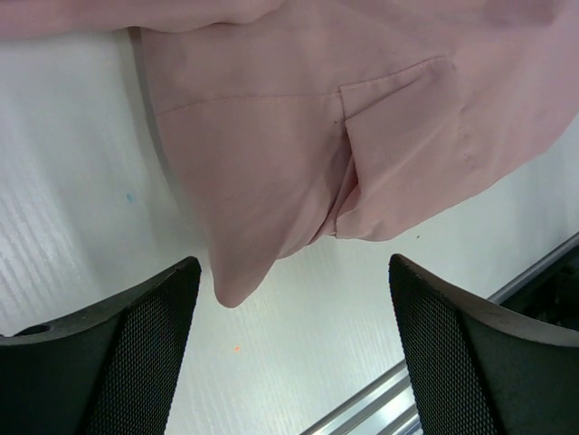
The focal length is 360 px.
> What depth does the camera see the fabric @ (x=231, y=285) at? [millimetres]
Close to 165 mm.
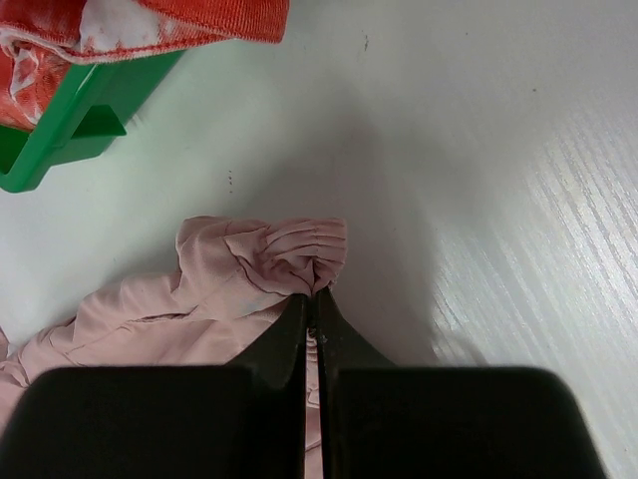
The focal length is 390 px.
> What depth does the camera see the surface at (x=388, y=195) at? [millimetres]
Close to 187 mm.
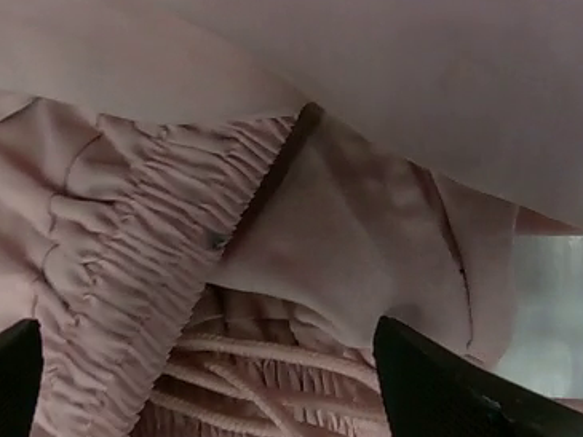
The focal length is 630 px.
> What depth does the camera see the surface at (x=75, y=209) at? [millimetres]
Close to 162 mm.
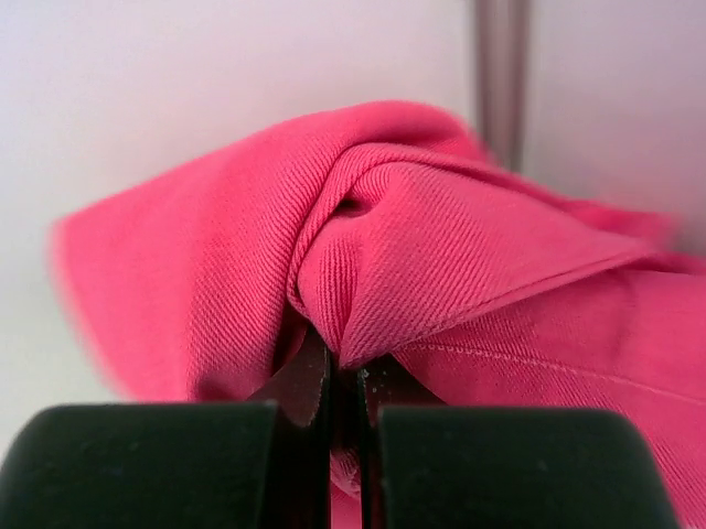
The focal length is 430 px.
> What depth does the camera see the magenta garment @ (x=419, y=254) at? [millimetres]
Close to 106 mm.
